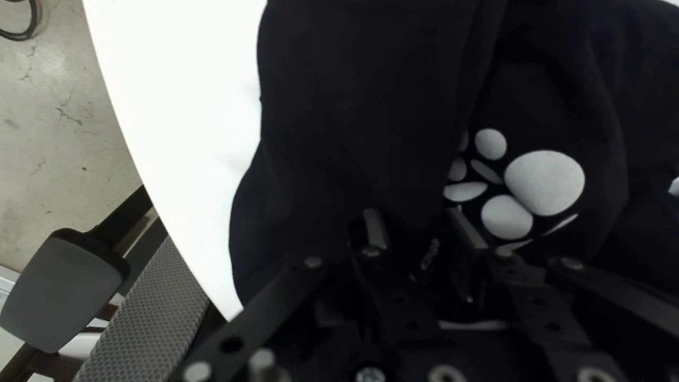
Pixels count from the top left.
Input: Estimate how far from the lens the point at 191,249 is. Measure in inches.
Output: 10.6 in.
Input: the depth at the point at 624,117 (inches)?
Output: 5.9 in.
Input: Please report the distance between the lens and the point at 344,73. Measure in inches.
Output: 5.9 in.
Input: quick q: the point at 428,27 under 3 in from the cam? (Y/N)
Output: N.
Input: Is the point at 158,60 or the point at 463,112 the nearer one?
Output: The point at 463,112.
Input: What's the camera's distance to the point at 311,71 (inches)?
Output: 6.2 in.
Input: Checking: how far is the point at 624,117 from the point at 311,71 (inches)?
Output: 4.8 in.
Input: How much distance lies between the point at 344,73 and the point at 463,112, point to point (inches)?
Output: 1.9 in.
